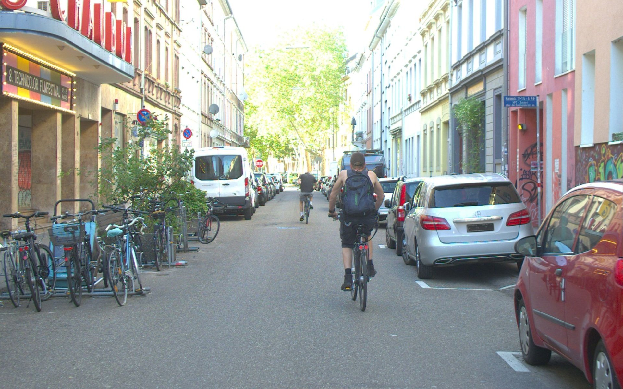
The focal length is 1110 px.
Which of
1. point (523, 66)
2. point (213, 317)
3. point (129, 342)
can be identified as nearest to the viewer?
point (129, 342)

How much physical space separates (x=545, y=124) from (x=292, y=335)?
19.9 m

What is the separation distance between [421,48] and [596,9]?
1459 inches

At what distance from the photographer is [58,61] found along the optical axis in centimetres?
2657

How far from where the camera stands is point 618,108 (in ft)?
65.3

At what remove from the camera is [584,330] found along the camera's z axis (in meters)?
7.16

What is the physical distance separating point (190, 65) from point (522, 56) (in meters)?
28.9

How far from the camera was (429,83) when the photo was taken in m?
54.7

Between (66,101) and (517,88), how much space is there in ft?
39.5

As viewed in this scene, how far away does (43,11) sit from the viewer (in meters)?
22.0

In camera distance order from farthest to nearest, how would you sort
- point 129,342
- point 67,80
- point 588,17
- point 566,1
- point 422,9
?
point 422,9 > point 67,80 > point 566,1 > point 588,17 > point 129,342

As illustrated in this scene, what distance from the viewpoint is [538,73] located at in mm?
27796

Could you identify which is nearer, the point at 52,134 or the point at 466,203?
the point at 466,203

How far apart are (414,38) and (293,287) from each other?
48.1 meters

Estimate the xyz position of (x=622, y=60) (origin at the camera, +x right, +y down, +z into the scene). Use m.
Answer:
(5.58, -2.31, 19.77)

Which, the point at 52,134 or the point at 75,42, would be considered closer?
the point at 75,42

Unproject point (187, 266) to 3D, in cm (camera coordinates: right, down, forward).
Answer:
(-203, 127, 1853)

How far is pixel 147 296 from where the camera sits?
13753mm

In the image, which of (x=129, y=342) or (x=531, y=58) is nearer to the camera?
(x=129, y=342)

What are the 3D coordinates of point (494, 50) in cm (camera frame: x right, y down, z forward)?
(574, -431, 3438)

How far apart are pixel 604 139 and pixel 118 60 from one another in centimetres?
1277

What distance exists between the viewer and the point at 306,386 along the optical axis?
8.09 meters

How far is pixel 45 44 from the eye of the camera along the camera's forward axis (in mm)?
23242
